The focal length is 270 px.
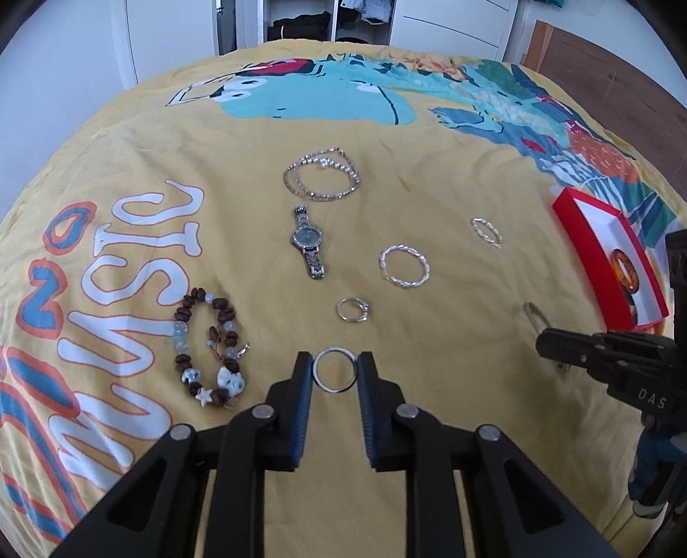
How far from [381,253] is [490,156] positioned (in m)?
0.27

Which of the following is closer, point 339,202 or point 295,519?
point 295,519

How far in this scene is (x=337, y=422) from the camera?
13.5 cm

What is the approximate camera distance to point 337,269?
0.20 m

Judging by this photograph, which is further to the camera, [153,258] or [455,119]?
[455,119]

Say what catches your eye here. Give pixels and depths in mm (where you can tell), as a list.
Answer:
- plain ring [335, 375]
- yellow dinosaur bedspread [428, 144]: 312 mm
- open wardrobe [321, 15]
- red box [584, 238]

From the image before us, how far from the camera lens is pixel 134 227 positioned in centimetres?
19.2

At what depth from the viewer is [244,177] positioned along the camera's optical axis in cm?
24.5

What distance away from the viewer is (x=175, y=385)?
0.424 ft

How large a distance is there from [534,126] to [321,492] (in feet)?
2.60

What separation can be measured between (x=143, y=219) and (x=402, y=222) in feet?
0.78

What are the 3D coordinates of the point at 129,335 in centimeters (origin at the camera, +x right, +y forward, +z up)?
(-14.3, 13.9, -3.6)

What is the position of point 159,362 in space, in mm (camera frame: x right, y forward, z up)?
(-113, 135, -50)

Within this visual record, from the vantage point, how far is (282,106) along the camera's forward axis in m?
0.35

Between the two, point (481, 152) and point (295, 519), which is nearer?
point (295, 519)

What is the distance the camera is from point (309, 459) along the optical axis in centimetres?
12.0

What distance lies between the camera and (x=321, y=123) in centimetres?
31.3

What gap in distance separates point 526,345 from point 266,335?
19.1 centimetres
